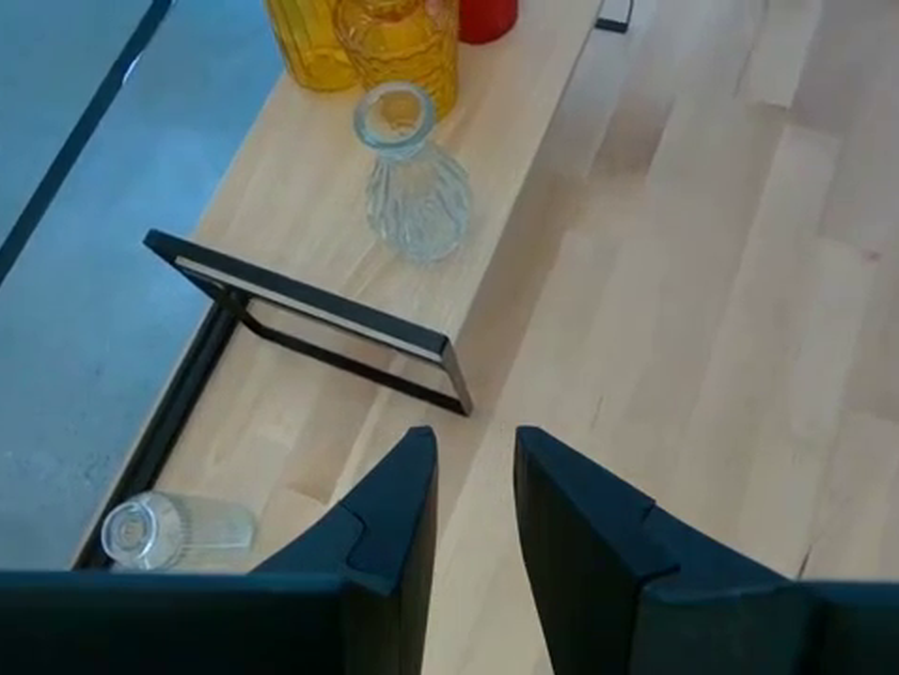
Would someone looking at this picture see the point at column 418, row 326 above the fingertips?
Yes

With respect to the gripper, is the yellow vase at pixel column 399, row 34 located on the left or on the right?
Left

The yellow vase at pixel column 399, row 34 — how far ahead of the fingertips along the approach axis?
Approx. 283 millimetres

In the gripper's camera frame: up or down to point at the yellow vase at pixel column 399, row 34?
Up

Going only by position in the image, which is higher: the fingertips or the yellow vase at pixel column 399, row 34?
The yellow vase at pixel column 399, row 34

